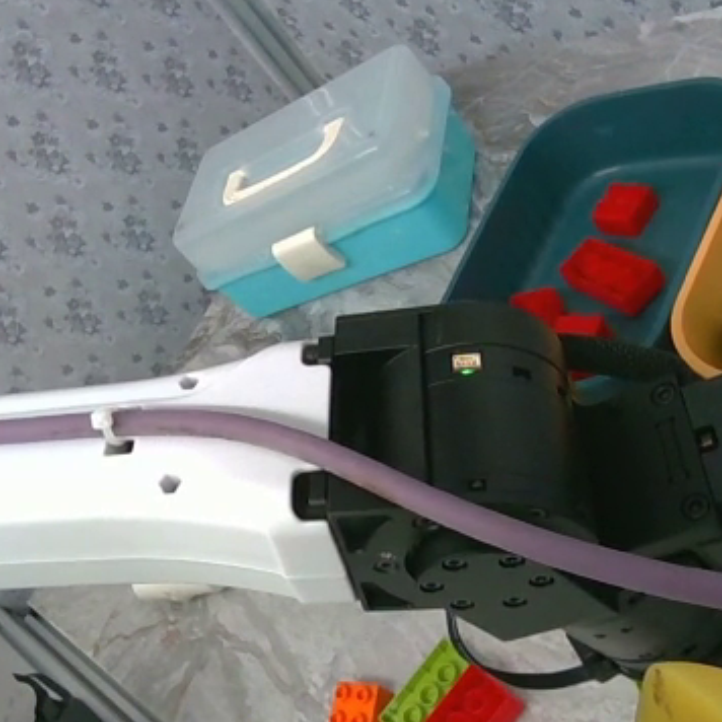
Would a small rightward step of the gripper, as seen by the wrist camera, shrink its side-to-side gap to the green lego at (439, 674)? Yes
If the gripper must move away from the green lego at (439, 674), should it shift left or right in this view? Left
